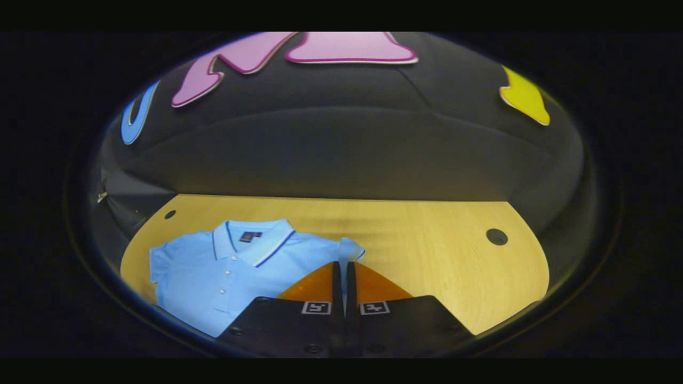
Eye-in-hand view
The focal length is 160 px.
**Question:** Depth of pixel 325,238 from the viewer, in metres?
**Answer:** About 0.282 m from the camera.

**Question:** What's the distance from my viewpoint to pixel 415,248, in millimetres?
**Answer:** Roughly 243 mm.

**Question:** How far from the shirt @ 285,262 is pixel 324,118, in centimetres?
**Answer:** Approximately 25.8 cm.

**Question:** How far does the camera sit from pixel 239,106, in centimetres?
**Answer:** Maybe 16.5 cm.

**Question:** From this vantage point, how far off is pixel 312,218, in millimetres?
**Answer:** Roughly 326 mm from the viewpoint.

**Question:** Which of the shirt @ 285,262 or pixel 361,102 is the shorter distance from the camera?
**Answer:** Pixel 361,102 is in front.

